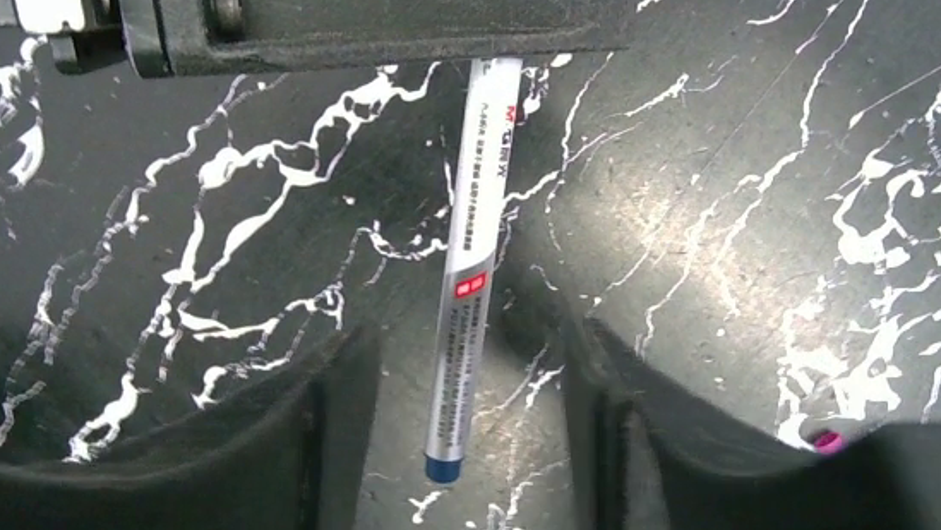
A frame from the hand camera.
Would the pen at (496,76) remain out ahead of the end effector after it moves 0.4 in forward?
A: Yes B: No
A
